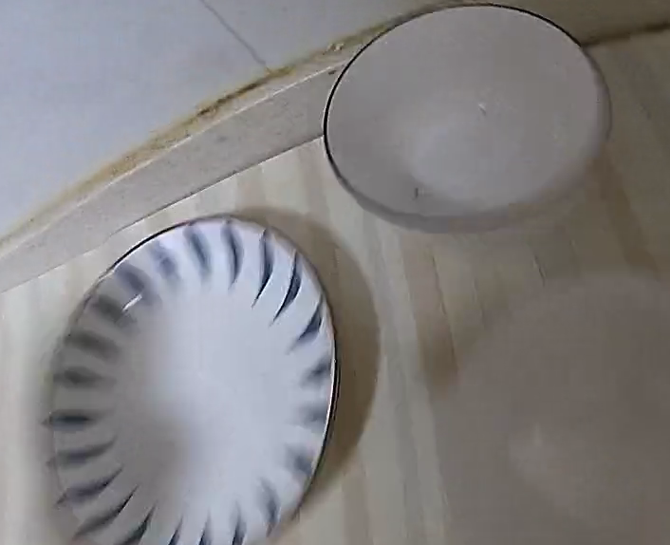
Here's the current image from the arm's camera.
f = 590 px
the spot at [313, 68] / the large plain white bowl at [630, 462] distance: 219 mm
the spot at [70, 227] distance from the blue-streaked white plate at [198, 396]: 145 mm
less depth (the large plain white bowl at [630, 462] vs the blue-streaked white plate at [198, 396]): The large plain white bowl
estimated 3D distance, the spot at [592, 13] to the spot at [397, 426]: 219 mm
farther object (the spot at [397, 426] | the spot at [302, 53]): The spot at [302, 53]
